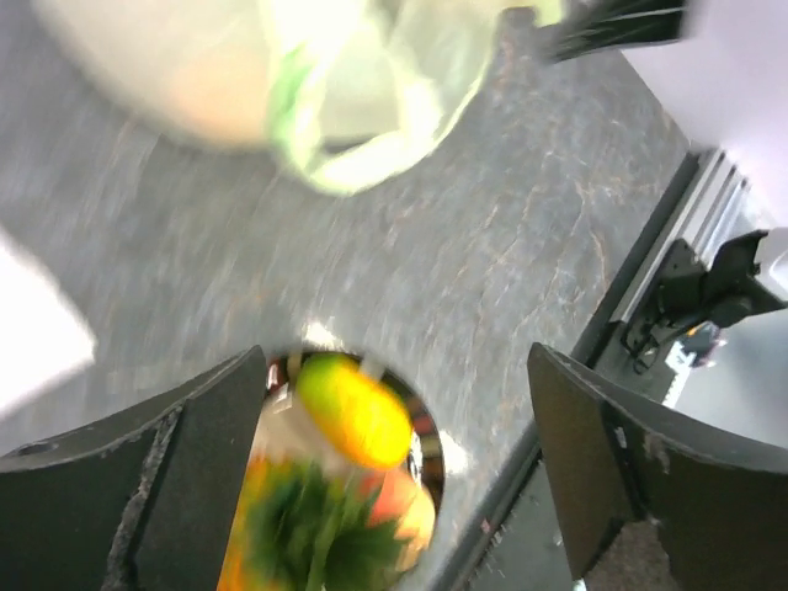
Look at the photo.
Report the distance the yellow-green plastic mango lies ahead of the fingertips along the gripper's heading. 8.9 centimetres
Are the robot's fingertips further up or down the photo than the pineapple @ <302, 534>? up
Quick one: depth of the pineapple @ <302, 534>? 27.6 centimetres
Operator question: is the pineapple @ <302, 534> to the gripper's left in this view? yes
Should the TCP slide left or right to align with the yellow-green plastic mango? left
